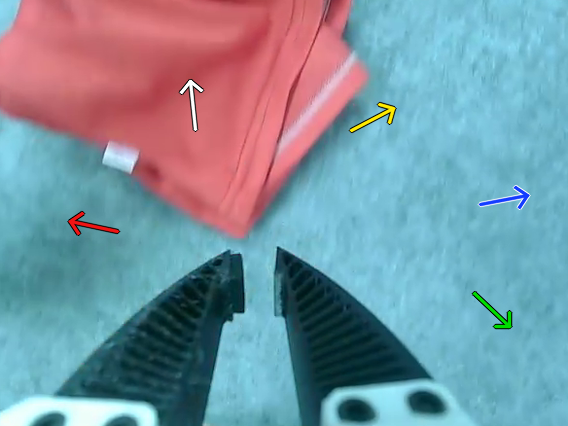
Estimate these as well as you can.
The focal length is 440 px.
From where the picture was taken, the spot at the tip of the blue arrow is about 0.28 m away.
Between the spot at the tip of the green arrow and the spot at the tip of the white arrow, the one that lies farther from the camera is the spot at the tip of the green arrow.
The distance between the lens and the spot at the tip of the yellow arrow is 0.26 m.
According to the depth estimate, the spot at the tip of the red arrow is 0.27 m from the camera.
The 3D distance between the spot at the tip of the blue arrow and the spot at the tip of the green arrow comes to 0.09 m.
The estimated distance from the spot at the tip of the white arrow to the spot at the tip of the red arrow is 0.12 m.
